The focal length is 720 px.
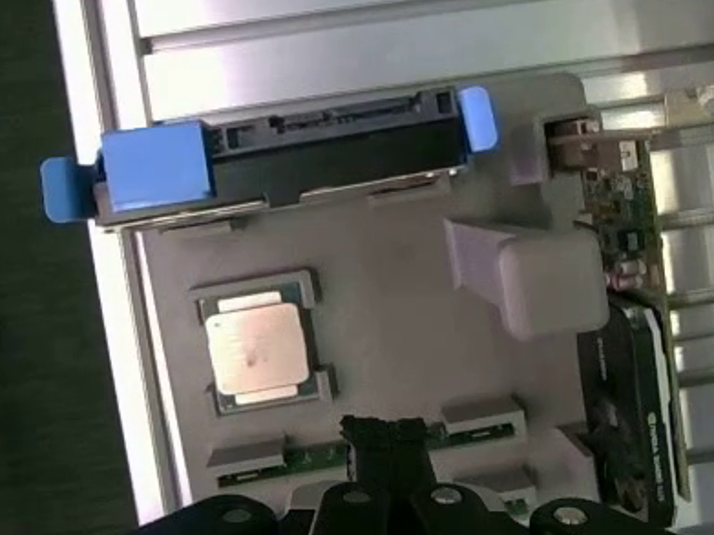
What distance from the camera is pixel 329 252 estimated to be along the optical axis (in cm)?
33.9

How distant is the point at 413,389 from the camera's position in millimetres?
347

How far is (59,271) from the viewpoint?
3.851ft

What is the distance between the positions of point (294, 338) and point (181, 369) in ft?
0.195

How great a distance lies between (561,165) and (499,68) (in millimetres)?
65

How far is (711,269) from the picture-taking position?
0.358 m

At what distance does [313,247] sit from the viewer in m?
0.339

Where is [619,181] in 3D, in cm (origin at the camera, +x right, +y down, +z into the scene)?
(10.4, -3.4, 28.2)

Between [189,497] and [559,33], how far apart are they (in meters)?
0.289

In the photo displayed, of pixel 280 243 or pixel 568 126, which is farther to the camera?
pixel 280 243

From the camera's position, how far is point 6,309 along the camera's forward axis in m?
1.179

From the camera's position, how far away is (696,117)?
0.727ft

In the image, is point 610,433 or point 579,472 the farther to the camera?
point 579,472

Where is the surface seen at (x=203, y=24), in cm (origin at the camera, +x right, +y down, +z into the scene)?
(-7.3, -11.5, 33.4)

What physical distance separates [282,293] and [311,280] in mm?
15

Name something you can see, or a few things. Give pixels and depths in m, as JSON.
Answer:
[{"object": "blue-railed hard drive", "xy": [302, 134], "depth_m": 0.189}, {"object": "long green ram stick", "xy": [294, 461], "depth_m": 0.335}]

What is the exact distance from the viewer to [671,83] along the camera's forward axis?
34.8cm

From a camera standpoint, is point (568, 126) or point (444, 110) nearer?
point (444, 110)
